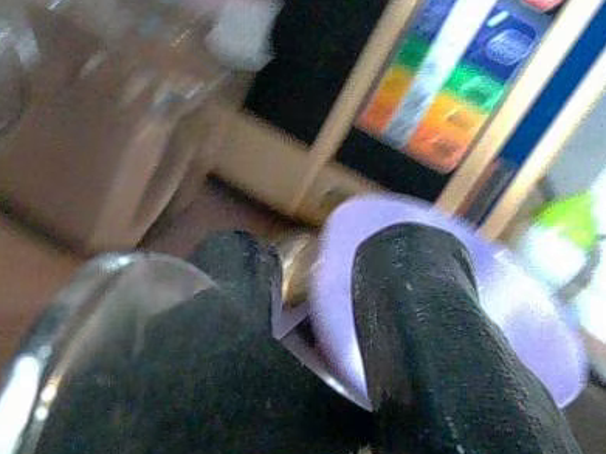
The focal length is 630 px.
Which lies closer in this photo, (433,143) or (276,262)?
(276,262)

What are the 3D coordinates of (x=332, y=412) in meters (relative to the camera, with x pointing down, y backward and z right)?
(0.023, -0.079, 0.004)

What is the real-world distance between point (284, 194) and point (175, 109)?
14.9 cm

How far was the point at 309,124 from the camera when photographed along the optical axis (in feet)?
1.30

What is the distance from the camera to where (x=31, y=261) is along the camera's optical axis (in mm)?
288

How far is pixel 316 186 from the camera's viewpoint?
1.340 feet

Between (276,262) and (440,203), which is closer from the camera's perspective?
(276,262)

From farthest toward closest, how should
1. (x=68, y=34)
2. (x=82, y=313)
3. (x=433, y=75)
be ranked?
1. (x=433, y=75)
2. (x=68, y=34)
3. (x=82, y=313)

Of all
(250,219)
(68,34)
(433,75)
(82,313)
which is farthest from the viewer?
(250,219)

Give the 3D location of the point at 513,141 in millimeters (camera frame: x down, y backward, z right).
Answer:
(-51, -381, 126)

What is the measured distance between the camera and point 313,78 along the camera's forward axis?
386 millimetres

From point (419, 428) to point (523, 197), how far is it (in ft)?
1.17

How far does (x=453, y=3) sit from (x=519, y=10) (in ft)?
0.12

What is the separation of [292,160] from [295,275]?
0.12m

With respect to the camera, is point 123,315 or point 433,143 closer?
point 123,315

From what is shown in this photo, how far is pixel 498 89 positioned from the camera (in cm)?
37.2

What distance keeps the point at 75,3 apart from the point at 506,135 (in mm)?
253

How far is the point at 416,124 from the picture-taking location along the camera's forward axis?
1.264ft

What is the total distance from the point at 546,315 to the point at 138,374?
31.7cm

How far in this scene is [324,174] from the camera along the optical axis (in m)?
0.41

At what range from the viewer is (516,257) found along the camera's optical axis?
1.530 ft

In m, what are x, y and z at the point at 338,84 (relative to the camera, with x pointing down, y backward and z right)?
(-0.087, -0.385, 0.021)

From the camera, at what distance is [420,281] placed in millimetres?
82
